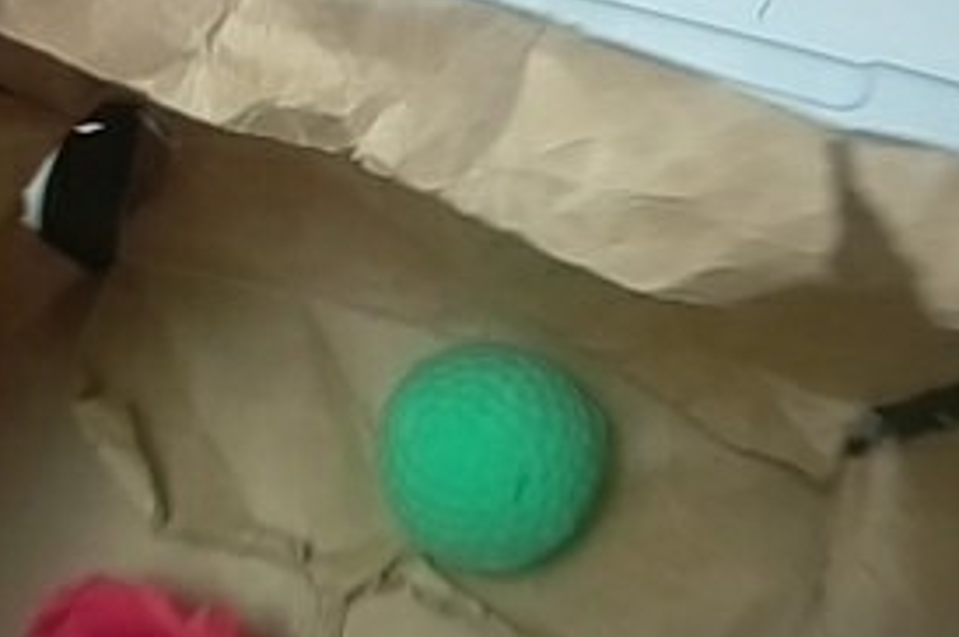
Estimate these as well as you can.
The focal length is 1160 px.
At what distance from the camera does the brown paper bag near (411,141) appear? 12.0 centimetres.
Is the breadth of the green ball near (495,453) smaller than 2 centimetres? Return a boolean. False
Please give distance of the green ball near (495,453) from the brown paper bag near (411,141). 7.8 centimetres.
